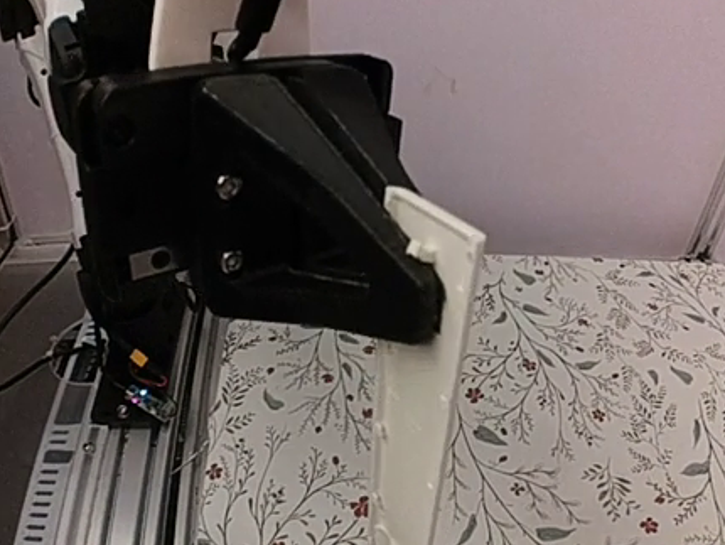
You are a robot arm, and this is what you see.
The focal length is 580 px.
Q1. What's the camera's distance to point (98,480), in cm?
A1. 43.7

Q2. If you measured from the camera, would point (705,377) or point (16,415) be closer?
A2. point (16,415)

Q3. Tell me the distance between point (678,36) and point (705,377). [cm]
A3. 42.1

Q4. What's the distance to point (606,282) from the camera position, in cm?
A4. 69.0

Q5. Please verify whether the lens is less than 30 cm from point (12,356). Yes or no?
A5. no

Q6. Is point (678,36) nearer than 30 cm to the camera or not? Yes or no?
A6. no

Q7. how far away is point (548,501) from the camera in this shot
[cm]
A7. 44.2

